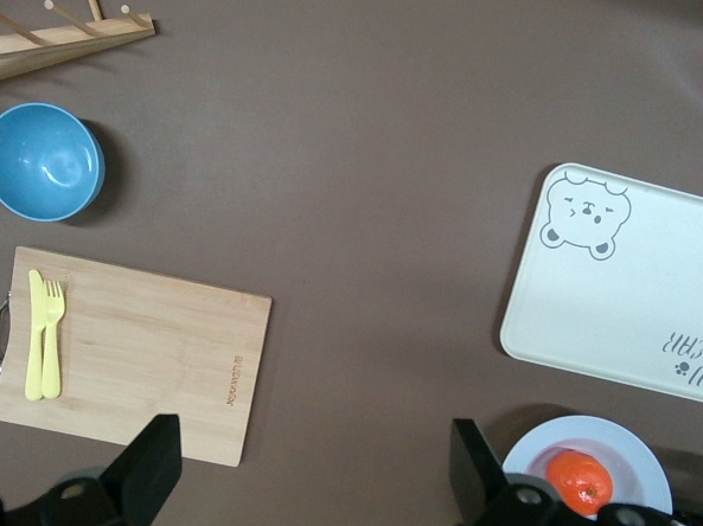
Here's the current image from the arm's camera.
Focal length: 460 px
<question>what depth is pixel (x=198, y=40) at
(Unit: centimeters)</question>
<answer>56.8 cm.</answer>
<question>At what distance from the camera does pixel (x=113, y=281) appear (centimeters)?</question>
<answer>58.4 cm.</answer>
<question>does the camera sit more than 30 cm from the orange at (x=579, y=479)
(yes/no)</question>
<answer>Yes.</answer>
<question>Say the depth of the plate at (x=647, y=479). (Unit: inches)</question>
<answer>24.8 in.</answer>
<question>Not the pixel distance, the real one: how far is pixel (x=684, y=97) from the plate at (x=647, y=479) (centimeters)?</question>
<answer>51.4 cm.</answer>
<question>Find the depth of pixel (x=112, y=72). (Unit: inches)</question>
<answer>22.4 in.</answer>
